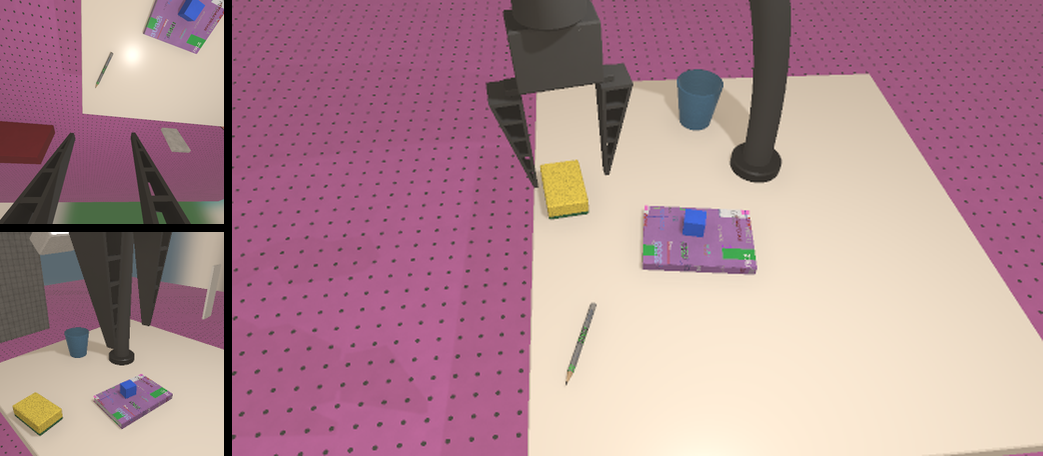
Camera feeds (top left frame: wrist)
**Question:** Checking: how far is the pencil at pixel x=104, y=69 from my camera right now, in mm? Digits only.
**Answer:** 362

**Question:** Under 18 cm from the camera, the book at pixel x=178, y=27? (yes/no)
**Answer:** No.

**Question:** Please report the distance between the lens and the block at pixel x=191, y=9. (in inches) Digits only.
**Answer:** 10.0

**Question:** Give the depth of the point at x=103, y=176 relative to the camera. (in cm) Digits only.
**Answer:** 243.3

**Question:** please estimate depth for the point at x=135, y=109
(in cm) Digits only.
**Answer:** 47.6

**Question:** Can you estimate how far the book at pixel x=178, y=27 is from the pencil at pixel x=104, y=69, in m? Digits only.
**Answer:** 0.222

